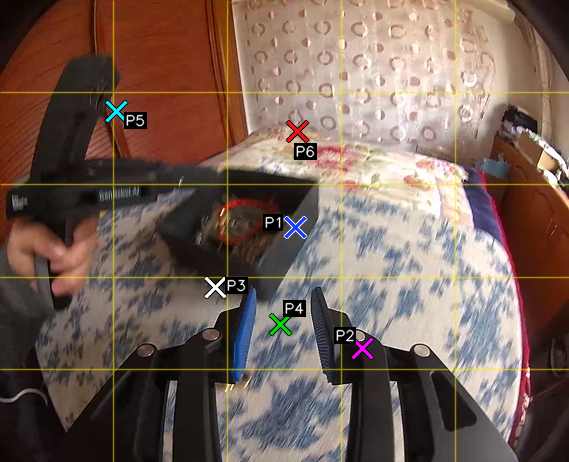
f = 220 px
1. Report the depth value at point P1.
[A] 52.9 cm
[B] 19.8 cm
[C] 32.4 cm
[B]
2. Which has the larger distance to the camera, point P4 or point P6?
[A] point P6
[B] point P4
[A]
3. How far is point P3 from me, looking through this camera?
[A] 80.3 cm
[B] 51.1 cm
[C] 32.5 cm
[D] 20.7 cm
[D]
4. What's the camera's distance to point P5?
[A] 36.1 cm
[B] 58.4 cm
[B]
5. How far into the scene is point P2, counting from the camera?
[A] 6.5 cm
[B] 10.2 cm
[A]
